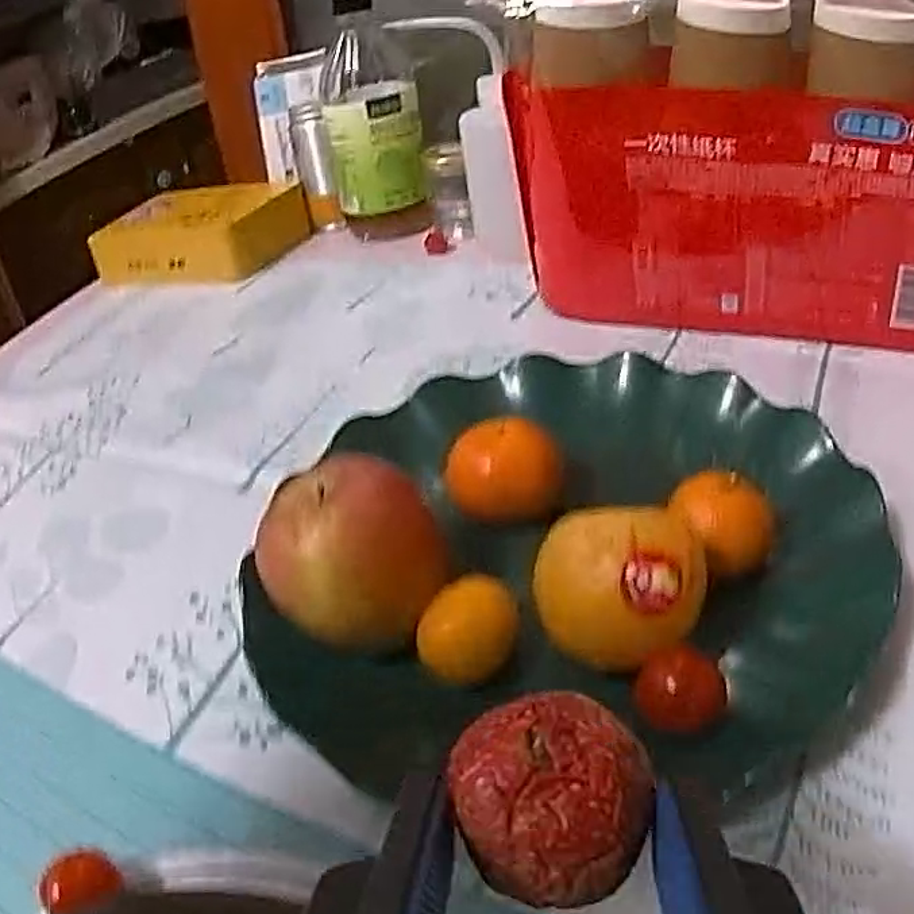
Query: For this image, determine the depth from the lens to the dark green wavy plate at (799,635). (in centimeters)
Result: 27.8 centimeters.
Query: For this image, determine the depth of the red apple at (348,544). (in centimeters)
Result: 25.9 centimeters.
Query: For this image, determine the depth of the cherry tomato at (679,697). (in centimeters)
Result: 24.5 centimeters.
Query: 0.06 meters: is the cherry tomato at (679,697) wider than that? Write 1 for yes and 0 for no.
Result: 0
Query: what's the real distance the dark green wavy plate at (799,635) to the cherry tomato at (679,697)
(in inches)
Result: 2.4 inches.
